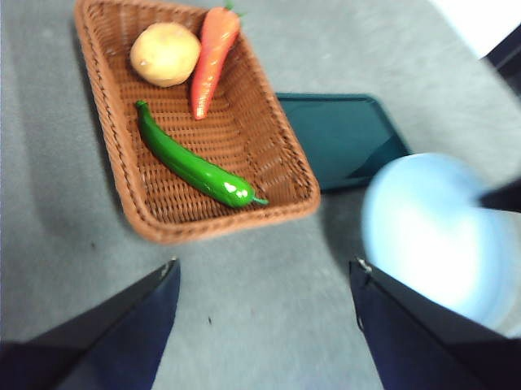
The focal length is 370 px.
### The basket at (130, 186) lands on which side, right or left, if the image is flipped top-to-bottom?
left

### Moving the basket at (130, 186) away from the photo's centre by pulling: which side is the puller on, right or left?
left

